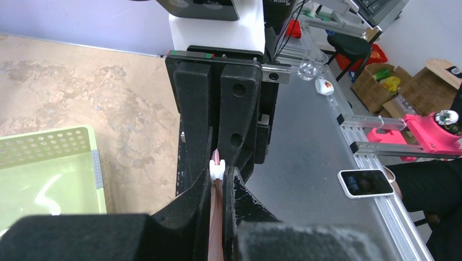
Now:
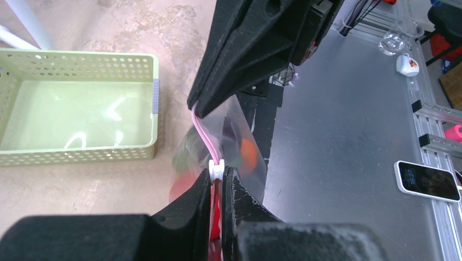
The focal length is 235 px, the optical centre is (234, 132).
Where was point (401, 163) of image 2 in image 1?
[343, 173]
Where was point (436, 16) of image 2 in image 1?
[333, 41]
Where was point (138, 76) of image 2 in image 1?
[72, 149]
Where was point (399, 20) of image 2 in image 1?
[308, 50]
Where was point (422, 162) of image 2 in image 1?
[358, 167]
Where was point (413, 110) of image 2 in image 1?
[339, 123]
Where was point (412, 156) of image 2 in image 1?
[349, 164]
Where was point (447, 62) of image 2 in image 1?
[352, 73]
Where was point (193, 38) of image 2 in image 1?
[127, 97]
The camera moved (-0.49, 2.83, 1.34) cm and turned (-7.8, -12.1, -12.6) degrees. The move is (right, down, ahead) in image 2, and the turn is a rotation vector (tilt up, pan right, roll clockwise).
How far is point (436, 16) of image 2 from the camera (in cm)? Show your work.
Same point in image 1: (333, 41)
Lens distortion: small
With the camera's turn undone = (333, 41) rotated by (7.8, 12.1, 12.6) degrees = (433, 22)
Shift in y = 22 - 16 = 6 px, too small to triangulate
Depth ~ 136.0 cm
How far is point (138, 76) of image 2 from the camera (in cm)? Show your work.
Same point in image 1: (72, 149)
Lens distortion: small
With the camera's turn undone = (72, 149) rotated by (7.8, 12.1, 12.6) degrees = (139, 90)
Shift in y = 90 - 76 = 14 px
Pixels from centre = 90 - 132 = -42 px
Depth = (focal length * move down - pixels from centre * move ahead) / shift = (235 * 2.83 - (-42) * 1.34) / 14 = (665.05 - (-56.28)) / 14 = 721.33 / 14 = 51.5 cm
